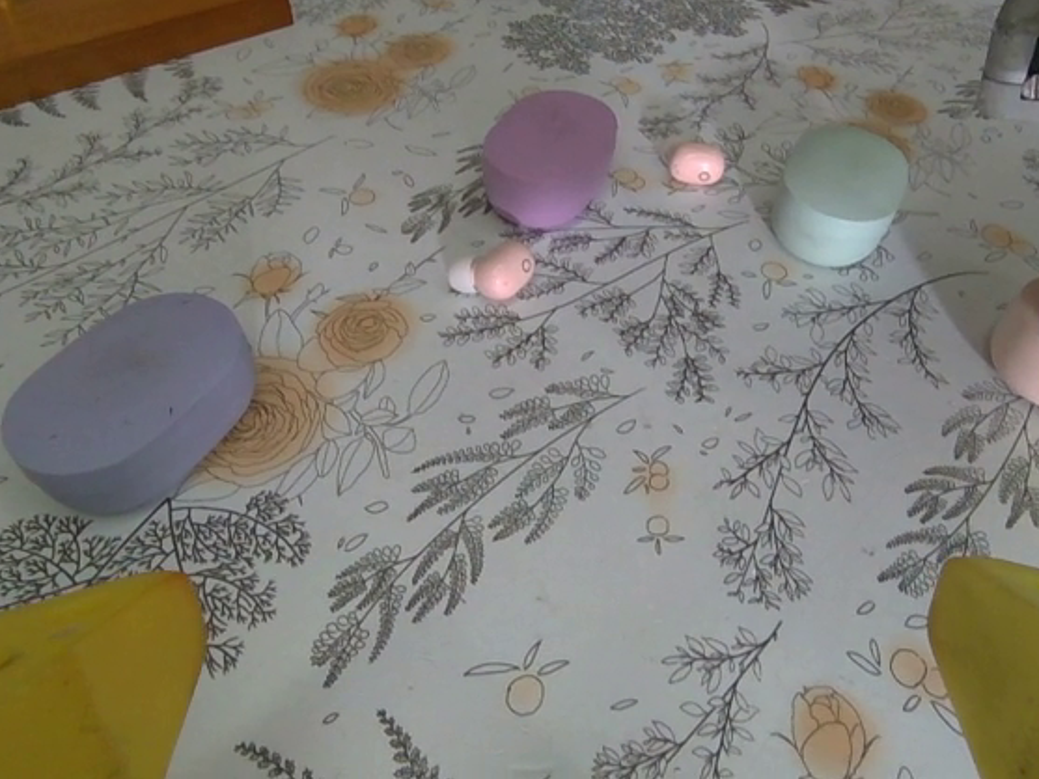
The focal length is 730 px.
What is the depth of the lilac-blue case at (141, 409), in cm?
18.1
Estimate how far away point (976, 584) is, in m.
0.08
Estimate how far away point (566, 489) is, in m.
0.19
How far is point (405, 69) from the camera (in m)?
0.33
